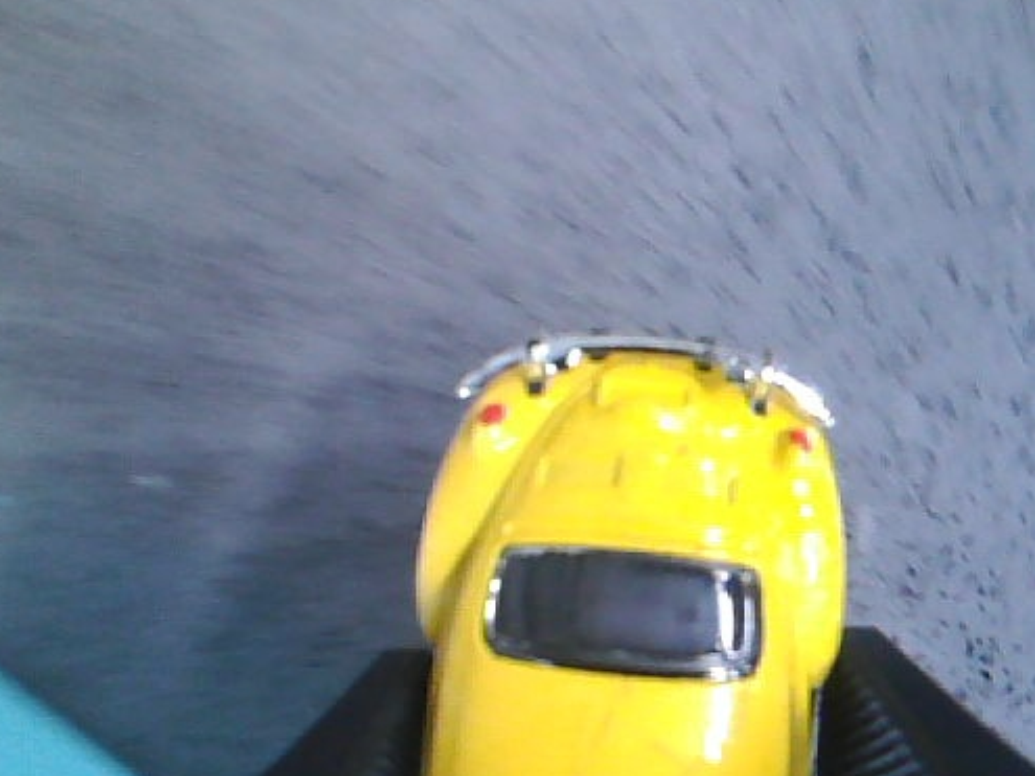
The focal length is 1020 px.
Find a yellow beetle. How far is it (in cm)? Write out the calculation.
Location: (634, 544)
Opposite edges: (435, 661), (830, 663)
Span in pixels = √((830 − 435)² + (663 − 661)²) = 395 px
Real span ≈ 4.1 cm
Depth = focal length × real span ÷ span in pixels = 1020 × 4.1 ÷ 395 = 10.6 cm
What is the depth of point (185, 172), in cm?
23.4
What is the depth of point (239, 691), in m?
0.239
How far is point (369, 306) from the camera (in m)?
0.229
